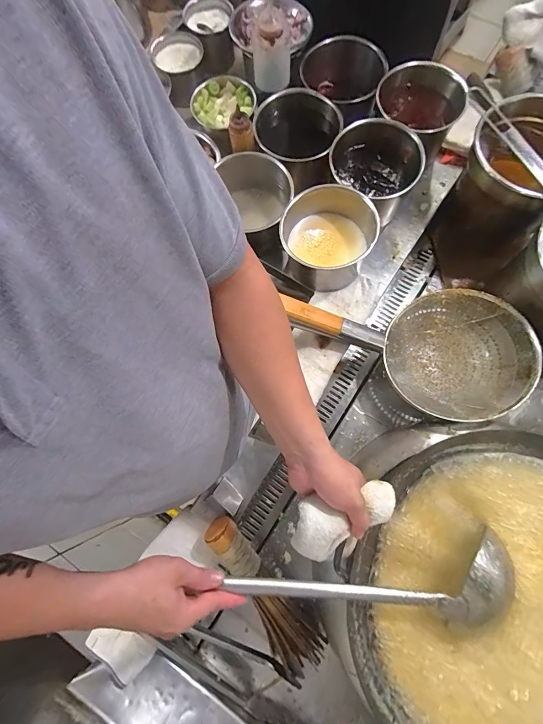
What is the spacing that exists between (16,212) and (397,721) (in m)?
0.650

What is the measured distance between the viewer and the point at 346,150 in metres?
0.674

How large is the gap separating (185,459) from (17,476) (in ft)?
0.541

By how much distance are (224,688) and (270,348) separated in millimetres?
609

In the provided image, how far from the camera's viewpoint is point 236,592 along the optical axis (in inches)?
15.85

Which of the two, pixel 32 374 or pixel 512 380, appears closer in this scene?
pixel 32 374

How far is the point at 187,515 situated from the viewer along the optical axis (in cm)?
60.2

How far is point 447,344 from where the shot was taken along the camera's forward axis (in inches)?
26.73

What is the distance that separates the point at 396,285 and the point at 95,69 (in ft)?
2.334

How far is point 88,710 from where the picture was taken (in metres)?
0.500

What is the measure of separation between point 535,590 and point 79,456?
0.582 meters

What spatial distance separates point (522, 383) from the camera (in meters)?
0.569

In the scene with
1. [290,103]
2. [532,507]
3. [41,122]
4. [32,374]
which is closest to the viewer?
[41,122]

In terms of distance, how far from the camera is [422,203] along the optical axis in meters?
0.741

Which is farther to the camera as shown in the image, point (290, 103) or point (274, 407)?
point (290, 103)

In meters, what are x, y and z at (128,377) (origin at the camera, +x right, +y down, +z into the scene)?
(-0.111, 0.012, 0.259)

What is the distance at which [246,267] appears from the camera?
0.340 meters

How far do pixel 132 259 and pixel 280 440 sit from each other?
0.840ft

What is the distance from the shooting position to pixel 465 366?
660mm

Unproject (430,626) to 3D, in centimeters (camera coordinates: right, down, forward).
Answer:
(21.9, 36.4, 45.7)

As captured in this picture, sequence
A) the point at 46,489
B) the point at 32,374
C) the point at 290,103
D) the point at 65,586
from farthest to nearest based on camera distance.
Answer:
1. the point at 290,103
2. the point at 65,586
3. the point at 46,489
4. the point at 32,374

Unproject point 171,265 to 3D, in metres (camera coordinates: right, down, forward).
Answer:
(-0.078, -0.075, 0.259)

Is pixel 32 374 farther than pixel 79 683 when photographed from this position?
No
